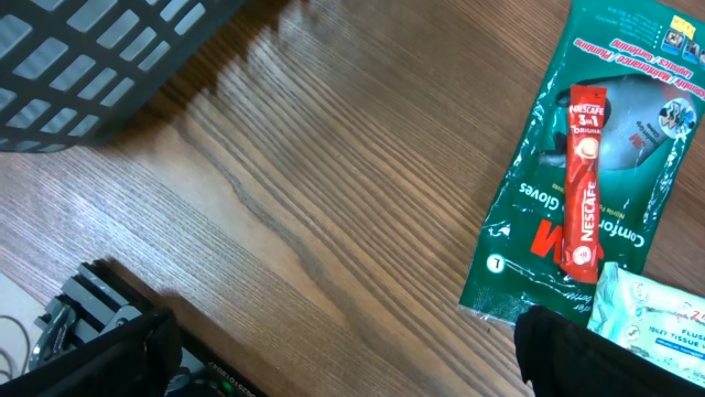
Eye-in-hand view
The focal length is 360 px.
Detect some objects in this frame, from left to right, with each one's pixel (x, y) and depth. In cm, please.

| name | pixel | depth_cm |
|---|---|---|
| gray plastic basket | [73, 72] | 20.4 |
| red coffee stick packet | [586, 110] | 28.1 |
| green glove package | [649, 57] | 28.6 |
| white tissue packet | [663, 325] | 26.7 |

